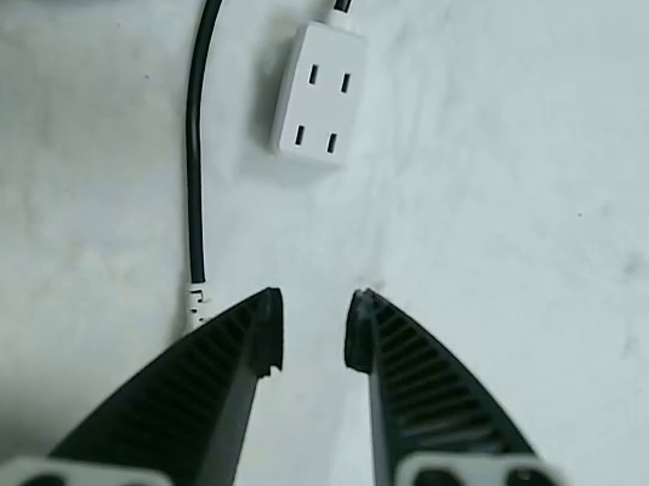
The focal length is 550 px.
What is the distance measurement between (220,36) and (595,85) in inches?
6.06

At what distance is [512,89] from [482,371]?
12.0 cm

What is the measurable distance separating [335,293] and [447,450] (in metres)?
0.142

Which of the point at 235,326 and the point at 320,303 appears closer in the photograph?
the point at 235,326

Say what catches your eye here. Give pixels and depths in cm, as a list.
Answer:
- socket block (316, 92): 19.2 cm

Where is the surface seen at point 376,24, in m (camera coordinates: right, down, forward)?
(0.020, -0.085, 0.212)

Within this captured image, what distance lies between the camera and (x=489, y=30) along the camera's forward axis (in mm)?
219

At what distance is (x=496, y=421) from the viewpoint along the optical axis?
0.301 feet

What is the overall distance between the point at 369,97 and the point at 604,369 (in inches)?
6.33

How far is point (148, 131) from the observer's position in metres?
0.205

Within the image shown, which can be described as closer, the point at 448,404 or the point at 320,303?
the point at 448,404

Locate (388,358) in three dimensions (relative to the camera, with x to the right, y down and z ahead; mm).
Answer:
(13, 23, 109)

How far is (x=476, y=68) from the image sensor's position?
221 millimetres

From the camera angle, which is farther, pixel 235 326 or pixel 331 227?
pixel 331 227

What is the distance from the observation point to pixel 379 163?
0.722ft

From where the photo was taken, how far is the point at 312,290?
223 millimetres

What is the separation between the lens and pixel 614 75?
23.0 centimetres

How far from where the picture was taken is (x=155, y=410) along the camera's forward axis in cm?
9.3
